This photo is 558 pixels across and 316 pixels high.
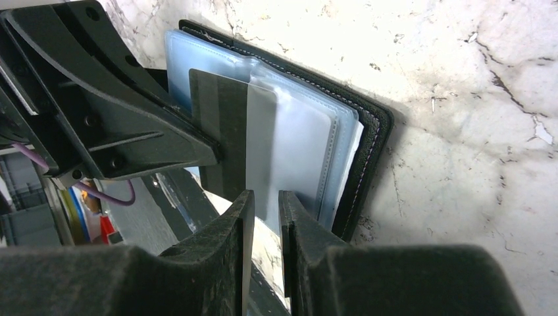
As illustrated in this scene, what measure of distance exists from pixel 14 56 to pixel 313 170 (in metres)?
0.160

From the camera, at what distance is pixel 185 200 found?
0.294m

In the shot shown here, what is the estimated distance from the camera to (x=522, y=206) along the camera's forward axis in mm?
84

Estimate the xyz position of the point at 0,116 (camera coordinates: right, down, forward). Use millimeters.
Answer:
(-174, -27, 176)

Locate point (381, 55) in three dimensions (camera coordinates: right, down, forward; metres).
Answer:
(0.036, -0.038, 0.102)

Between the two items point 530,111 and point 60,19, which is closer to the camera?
point 530,111

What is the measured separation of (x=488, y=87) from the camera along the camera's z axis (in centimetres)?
8.2

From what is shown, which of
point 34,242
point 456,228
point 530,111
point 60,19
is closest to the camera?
point 530,111

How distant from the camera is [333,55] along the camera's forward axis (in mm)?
117

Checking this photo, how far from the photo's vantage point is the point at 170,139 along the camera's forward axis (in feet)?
0.544

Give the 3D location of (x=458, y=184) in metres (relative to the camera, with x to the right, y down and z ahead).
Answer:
(0.060, 0.008, 0.096)

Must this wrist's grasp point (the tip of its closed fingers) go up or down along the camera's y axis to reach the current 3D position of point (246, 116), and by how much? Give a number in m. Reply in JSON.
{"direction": "up", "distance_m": 0.041}

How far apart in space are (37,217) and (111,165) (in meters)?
2.179

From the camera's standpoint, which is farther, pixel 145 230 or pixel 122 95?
pixel 145 230

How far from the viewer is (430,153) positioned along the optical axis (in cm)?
9.9

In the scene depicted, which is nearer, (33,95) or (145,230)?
(33,95)

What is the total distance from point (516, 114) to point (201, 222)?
257 mm

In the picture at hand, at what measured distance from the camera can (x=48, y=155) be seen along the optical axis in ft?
0.544

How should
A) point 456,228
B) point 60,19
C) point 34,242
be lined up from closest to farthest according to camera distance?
point 456,228, point 60,19, point 34,242

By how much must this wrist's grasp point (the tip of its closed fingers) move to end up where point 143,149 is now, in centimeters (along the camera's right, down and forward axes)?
(-7.8, -2.5, 2.7)

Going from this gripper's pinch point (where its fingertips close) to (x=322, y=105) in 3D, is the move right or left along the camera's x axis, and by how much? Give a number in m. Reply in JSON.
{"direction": "right", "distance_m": 0.024}

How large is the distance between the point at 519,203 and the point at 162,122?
160mm

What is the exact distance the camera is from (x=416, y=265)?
32mm

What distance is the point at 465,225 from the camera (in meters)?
0.098

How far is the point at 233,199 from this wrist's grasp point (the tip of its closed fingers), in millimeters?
41

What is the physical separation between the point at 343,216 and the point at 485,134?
2.70 inches

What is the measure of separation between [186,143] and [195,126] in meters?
0.011
